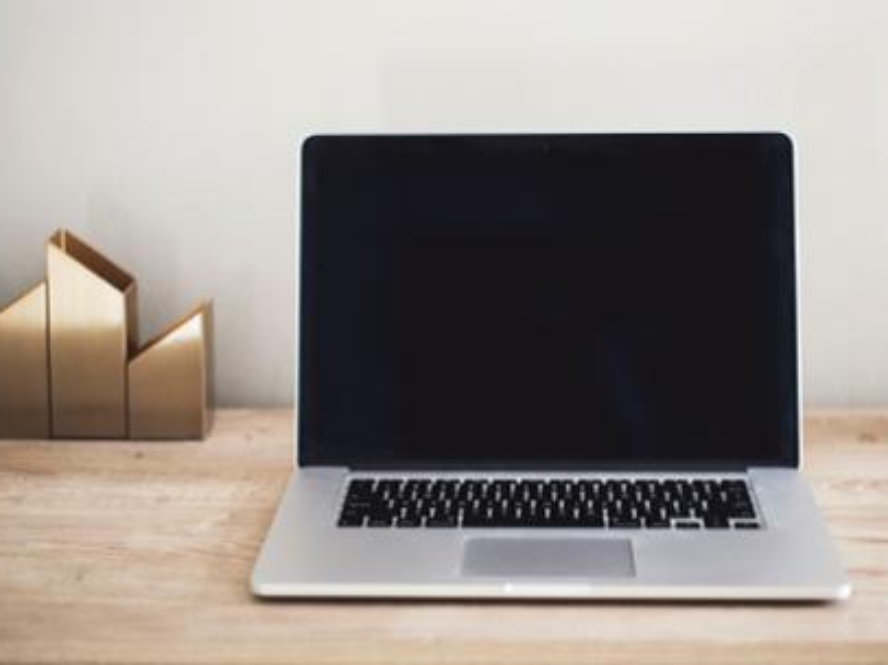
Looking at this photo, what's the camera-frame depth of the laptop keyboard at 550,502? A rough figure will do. 5 feet
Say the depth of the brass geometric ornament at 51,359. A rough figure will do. 5 feet
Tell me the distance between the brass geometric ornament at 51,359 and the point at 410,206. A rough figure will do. 1 foot
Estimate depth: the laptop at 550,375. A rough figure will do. 5 feet
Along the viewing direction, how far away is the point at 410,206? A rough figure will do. 5 feet
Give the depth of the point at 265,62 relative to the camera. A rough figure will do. 5 feet
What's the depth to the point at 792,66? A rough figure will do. 5 feet
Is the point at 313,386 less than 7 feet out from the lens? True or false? true
